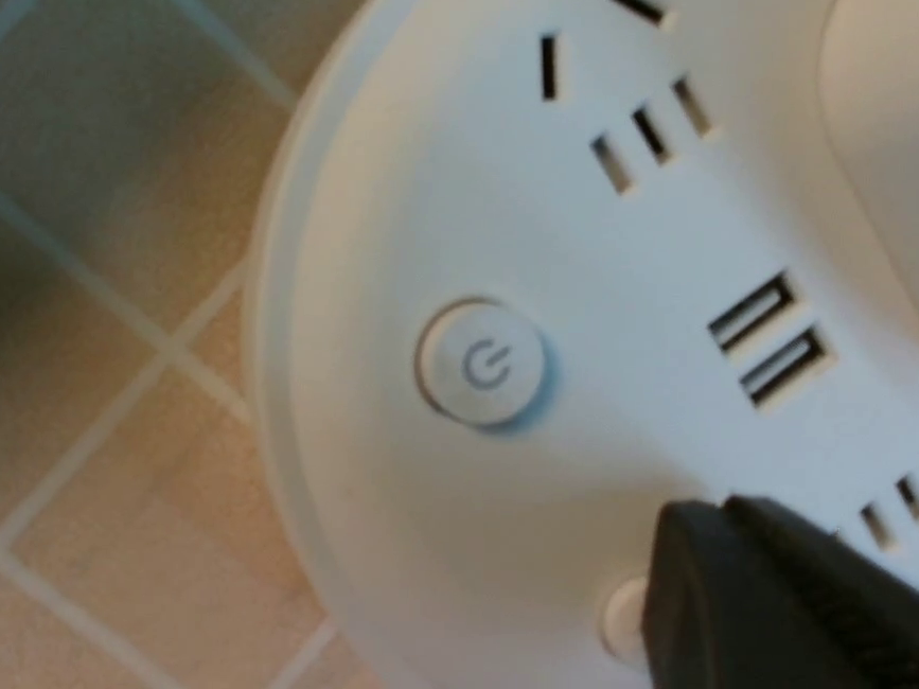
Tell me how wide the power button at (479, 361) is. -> My estimate is 1.6 cm.
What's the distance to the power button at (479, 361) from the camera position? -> That's 11.4 cm.
